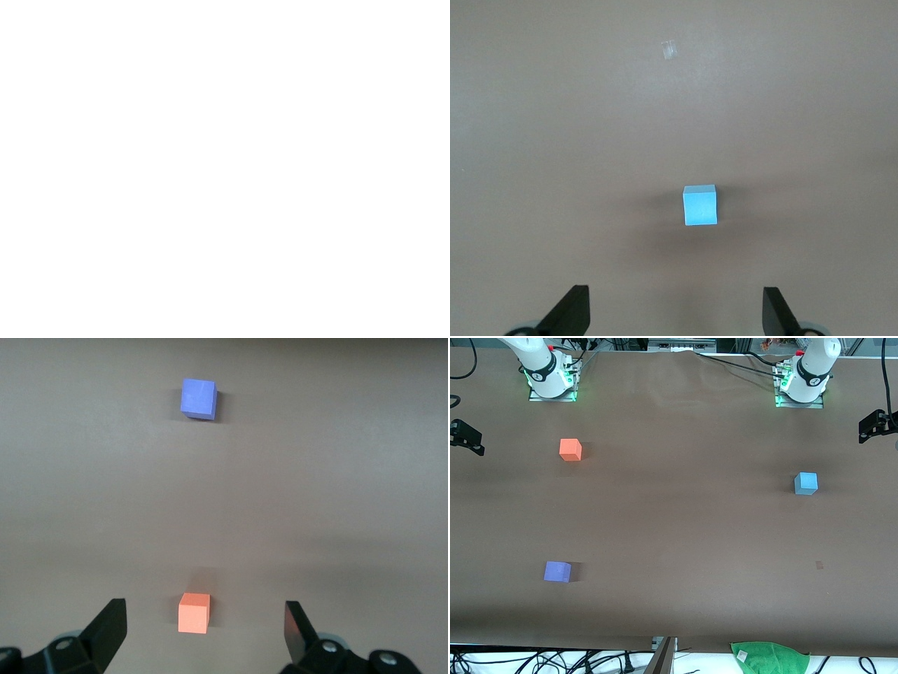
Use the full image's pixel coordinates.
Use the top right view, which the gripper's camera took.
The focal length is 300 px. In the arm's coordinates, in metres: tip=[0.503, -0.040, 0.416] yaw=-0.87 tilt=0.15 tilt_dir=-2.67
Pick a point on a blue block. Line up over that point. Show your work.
Blue block: pixel (700, 205)
Where the gripper would land: (697, 162)
Gap right in the image ≈ 0.005 m
Gap up in the image ≈ -0.067 m
Image right, in the arm's axes = (cos(yaw), sin(yaw)) = (cos(-0.87), sin(-0.87)) = (0.645, -0.764)
Image up, in the arm's axes = (-sin(yaw), cos(yaw)) = (0.764, 0.645)
Move = gap right × image right + gap up × image up = 0.005 × (0.645, -0.764) + (-0.067) × (0.764, 0.645) = (-0.048, -0.047) m
New position = tip + move = (0.503, -0.040) + (-0.048, -0.047) = (0.455, -0.087) m
Distance to move = √((-0.048)² + (-0.047)²) = 0.067 m
Lined up already (within 0.02 m)? 0.067 ≥ 0.02, so no
